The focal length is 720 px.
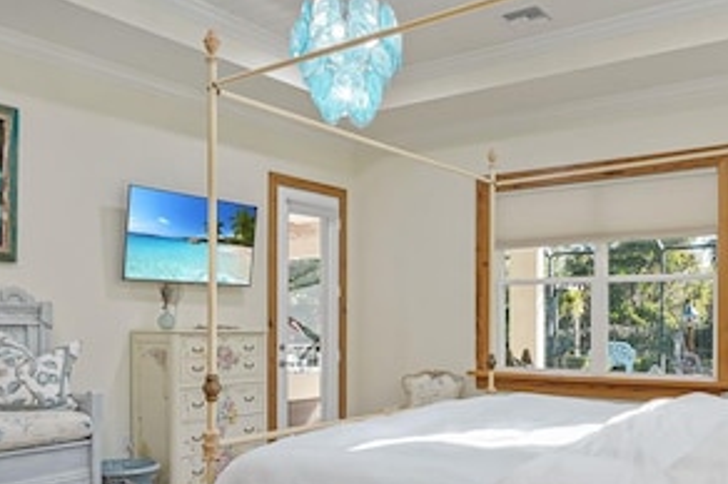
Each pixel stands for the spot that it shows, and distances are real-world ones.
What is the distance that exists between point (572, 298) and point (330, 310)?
6.83ft

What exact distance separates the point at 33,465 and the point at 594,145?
3.94 meters

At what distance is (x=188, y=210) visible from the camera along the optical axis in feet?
16.2

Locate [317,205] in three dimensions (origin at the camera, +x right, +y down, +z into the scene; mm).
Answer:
(-362, -269, 6110)

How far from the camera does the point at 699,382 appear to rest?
14.4ft

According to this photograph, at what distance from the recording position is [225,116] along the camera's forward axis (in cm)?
534

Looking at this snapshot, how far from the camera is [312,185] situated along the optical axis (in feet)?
19.6

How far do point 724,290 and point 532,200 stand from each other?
1.51 metres

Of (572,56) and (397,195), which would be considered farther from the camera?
(397,195)

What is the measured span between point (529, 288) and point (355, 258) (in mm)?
1593

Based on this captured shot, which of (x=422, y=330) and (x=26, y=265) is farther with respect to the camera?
(x=422, y=330)

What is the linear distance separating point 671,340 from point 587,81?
1.77 meters

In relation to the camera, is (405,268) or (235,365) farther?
(405,268)

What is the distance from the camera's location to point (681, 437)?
201 centimetres

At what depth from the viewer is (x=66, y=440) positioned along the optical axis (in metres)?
3.66

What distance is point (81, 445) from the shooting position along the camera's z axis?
3742 millimetres

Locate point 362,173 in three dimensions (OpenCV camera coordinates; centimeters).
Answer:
(1, -56, 634)

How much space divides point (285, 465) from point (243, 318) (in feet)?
11.7

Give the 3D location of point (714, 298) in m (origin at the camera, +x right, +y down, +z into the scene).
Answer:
(2.25, 0.37, 4.47)

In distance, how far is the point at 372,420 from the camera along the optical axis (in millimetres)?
2652

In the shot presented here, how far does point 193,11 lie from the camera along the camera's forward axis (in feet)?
14.4
